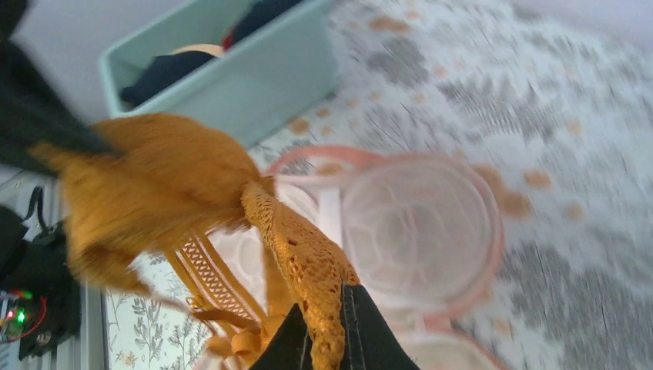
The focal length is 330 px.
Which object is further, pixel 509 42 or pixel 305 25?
pixel 509 42

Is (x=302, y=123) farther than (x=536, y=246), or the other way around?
(x=302, y=123)

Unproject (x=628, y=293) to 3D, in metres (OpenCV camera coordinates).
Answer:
(0.239, 0.084, 0.261)

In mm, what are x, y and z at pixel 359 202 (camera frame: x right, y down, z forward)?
(36, 16, 379)

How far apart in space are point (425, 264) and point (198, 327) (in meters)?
0.247

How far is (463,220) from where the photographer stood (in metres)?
0.333

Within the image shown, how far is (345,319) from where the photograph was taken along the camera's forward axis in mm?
73

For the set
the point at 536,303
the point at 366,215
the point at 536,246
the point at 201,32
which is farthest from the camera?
the point at 201,32

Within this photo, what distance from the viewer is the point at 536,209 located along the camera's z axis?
0.318 meters

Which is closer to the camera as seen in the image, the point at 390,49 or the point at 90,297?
the point at 90,297

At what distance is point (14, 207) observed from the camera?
0.578m

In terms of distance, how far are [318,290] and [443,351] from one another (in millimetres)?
248

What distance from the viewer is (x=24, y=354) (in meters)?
0.379

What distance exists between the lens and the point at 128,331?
14.74 inches

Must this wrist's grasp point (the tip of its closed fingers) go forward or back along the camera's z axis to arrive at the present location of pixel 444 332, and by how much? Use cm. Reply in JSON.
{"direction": "forward", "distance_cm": 18.5}

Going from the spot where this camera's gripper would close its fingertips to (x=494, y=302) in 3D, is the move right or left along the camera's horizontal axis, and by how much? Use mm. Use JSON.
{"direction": "right", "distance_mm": 143}

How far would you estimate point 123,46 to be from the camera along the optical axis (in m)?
0.476

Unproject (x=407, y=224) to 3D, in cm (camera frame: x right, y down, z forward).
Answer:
(8.4, 3.8, 34.7)

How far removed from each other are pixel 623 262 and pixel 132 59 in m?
0.634

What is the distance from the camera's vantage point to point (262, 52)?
1.243 feet

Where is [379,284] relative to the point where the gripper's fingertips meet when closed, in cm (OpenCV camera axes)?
(4.7, 5.7, 21.8)

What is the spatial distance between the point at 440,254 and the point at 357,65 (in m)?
0.335

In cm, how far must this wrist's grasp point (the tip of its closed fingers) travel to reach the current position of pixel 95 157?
9.9

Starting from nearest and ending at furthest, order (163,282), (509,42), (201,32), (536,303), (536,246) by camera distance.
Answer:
(536,303), (536,246), (163,282), (509,42), (201,32)

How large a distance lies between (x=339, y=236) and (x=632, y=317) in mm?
249

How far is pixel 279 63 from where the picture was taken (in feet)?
1.329

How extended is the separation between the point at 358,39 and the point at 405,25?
81 millimetres
